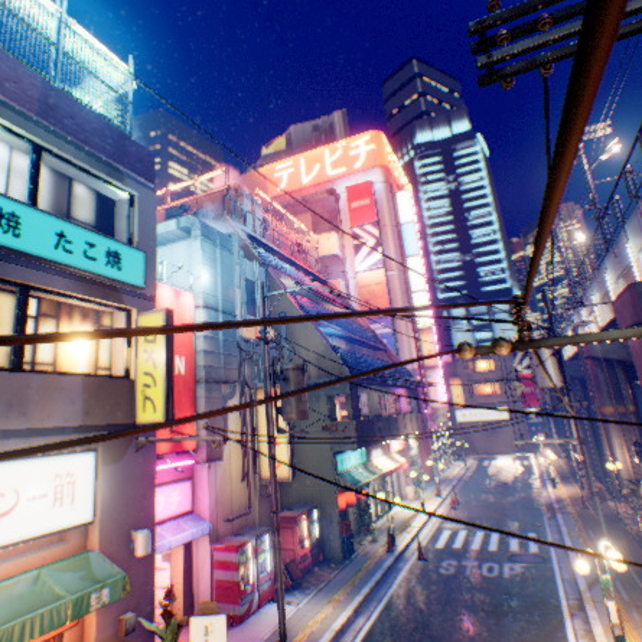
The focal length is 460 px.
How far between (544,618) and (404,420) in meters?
15.5

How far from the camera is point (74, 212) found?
981 centimetres

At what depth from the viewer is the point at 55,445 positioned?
6.72ft

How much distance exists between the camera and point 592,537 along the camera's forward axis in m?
21.7

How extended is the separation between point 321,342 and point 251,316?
152 inches

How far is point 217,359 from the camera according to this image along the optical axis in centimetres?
1578

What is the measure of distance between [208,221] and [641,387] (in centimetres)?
2084

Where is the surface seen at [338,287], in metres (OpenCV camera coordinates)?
(1.36, -3.20, 42.13)

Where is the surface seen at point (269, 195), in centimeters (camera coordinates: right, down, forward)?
(-587, -1397, 4936)

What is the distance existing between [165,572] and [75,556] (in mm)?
7143

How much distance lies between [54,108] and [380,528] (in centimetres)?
2340

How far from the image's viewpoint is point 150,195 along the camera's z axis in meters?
11.5

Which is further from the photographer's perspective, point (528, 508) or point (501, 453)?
point (501, 453)

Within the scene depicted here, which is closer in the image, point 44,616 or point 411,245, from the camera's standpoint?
point 44,616

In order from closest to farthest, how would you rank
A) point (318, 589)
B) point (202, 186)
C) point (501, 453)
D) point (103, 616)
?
1. point (103, 616)
2. point (318, 589)
3. point (501, 453)
4. point (202, 186)

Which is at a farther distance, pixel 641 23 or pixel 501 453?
pixel 501 453

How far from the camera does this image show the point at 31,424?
25.3 feet

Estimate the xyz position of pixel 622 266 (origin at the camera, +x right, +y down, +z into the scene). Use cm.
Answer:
(1219, -239, 2021)

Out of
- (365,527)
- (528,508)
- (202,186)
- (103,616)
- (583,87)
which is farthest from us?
(202,186)

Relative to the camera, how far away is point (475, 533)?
24136 mm

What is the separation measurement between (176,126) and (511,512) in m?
72.2

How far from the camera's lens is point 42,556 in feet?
26.2

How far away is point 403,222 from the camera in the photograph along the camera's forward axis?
4539cm
